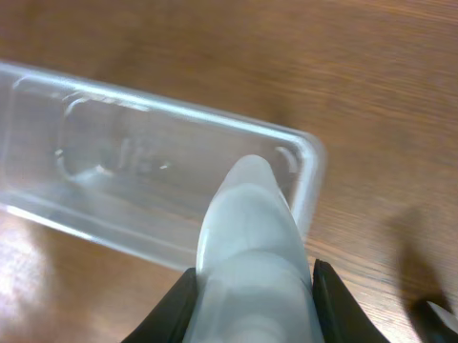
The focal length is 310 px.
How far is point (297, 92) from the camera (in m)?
0.325
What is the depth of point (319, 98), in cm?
32.2
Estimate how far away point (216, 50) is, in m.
0.339
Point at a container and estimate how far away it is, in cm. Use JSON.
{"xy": [102, 158], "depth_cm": 37.5}
